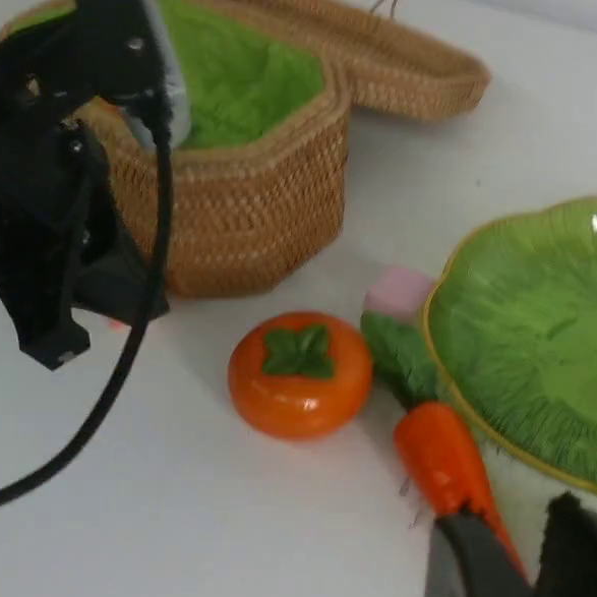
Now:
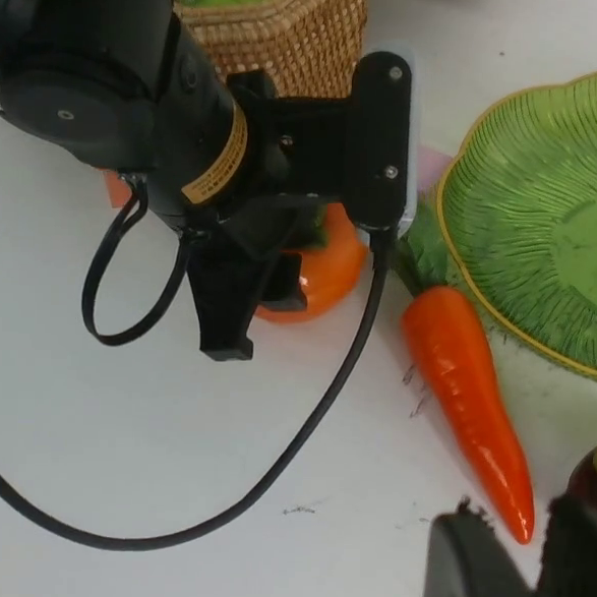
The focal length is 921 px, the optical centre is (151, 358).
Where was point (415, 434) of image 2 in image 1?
[413, 547]
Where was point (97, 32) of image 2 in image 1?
moved
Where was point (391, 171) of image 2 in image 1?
moved
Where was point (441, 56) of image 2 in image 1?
[420, 187]
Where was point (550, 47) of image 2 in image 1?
[526, 176]
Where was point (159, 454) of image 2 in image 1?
[159, 568]
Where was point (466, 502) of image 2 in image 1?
out of view
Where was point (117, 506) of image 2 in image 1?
out of view
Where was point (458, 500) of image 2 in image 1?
out of view
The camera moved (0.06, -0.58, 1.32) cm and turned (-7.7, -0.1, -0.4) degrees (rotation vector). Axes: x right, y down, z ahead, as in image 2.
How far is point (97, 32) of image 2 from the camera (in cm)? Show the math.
Same point in image 1: it moved, so can't triangulate
Estimated depth ≈ 30.2 cm
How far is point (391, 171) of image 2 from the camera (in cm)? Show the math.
Same point in image 1: it moved, so can't triangulate
Estimated depth ≈ 39.1 cm
